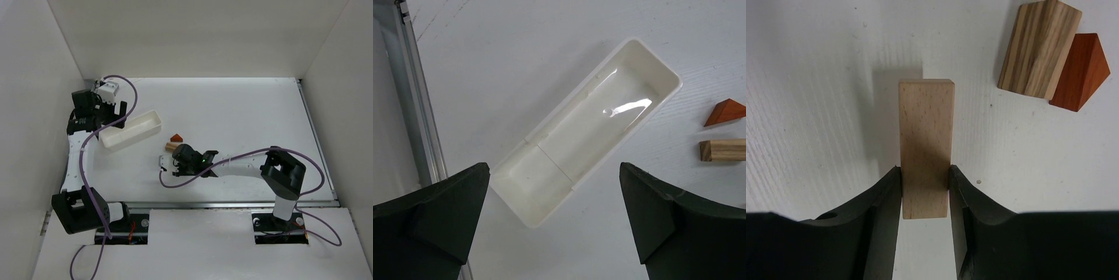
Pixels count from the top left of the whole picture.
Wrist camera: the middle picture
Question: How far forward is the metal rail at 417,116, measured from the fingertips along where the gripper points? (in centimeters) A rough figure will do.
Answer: roughly 24 cm

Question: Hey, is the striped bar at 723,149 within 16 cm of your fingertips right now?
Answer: nope

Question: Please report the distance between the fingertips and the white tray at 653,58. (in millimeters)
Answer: roughly 233 mm

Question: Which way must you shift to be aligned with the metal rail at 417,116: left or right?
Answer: left

